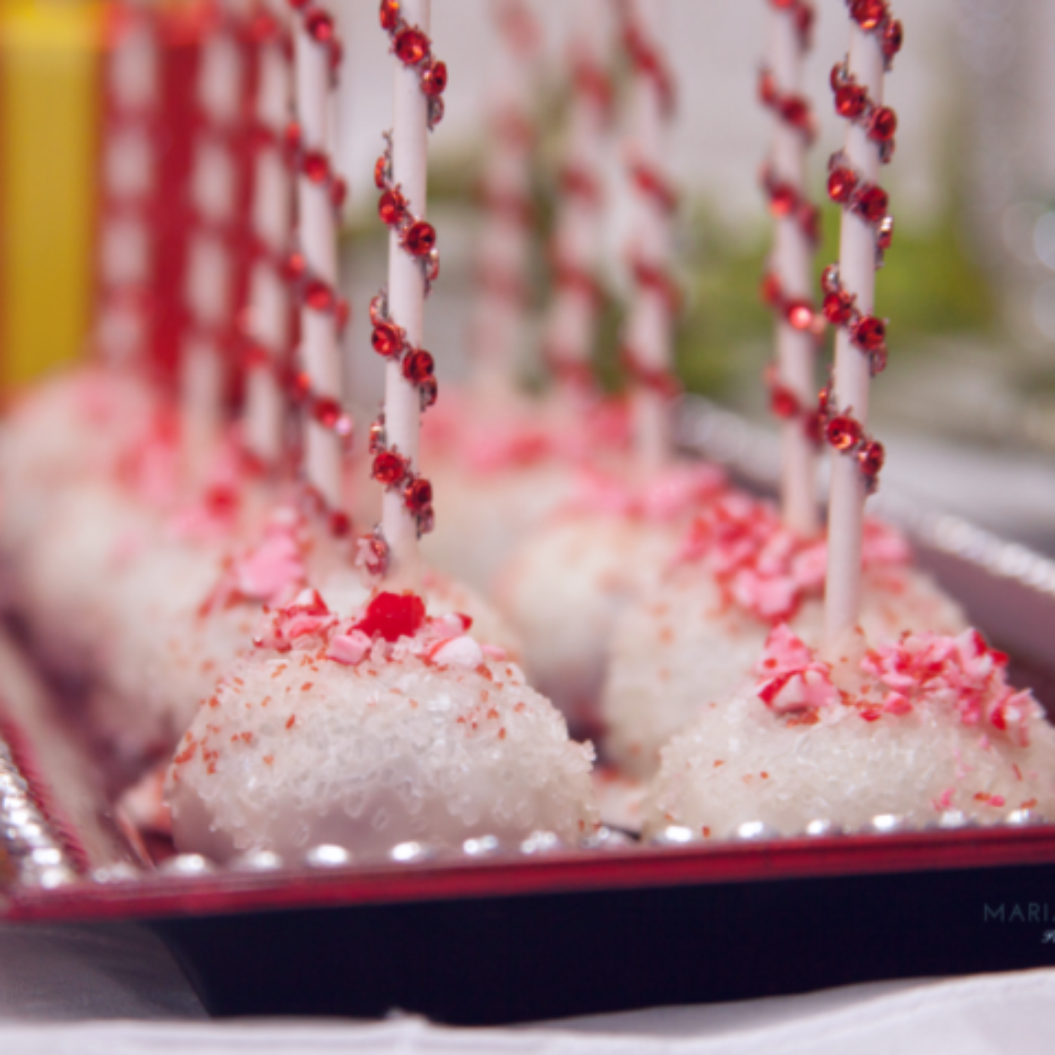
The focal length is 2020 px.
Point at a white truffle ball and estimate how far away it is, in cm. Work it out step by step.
Location: (374, 750)
Edges: (176, 759), (585, 746)
Size in pixels = √((585 − 176)² + (759 − 746)²) = 409 px
Physical size ≈ 3.8 cm
Depth = focal length × physical size ÷ size in pixels = 2020 × 3.8 ÷ 409 = 18.8 cm
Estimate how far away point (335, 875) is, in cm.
16.8
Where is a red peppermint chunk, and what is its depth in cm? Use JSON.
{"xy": [392, 616], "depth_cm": 19.7}
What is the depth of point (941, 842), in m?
0.17
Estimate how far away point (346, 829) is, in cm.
18.4
